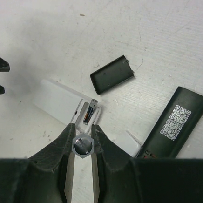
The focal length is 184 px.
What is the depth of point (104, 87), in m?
0.284
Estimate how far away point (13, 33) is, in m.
0.434
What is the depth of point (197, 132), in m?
0.219
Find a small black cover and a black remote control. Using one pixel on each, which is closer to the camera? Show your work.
Small black cover: at (111, 74), depth ≈ 28.3 cm
Black remote control: at (176, 121), depth ≈ 21.8 cm
Depths: 21.8 < 28.3
Answer: black remote control
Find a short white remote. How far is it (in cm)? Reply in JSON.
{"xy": [58, 101], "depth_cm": 30.8}
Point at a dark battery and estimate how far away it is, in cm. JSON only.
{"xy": [88, 111], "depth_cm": 27.7}
